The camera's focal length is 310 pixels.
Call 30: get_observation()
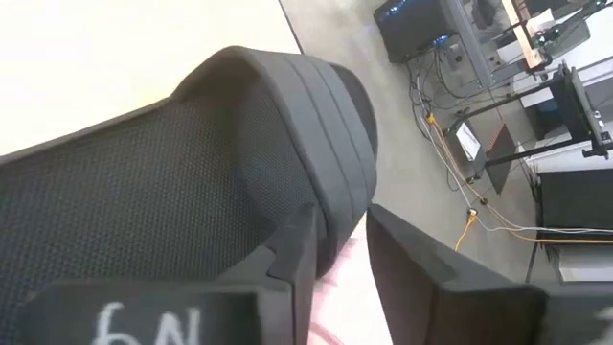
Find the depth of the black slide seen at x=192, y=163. About 11.6 cm.
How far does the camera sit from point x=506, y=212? About 333.4 cm.
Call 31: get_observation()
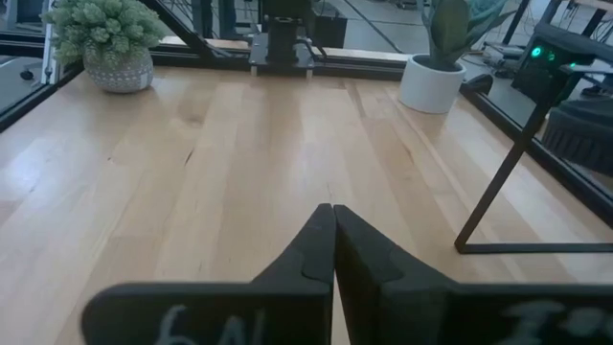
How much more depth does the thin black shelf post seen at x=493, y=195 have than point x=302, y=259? About 19.0 cm.
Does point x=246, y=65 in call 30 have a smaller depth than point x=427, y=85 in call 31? Yes.
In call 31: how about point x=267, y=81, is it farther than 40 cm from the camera Yes.
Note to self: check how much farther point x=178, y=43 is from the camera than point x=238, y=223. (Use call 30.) About 3.9 cm.
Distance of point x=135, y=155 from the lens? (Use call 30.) About 10.4 cm.
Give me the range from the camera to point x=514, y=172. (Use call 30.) About 392.0 cm.
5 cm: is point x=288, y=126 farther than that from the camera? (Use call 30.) Yes.
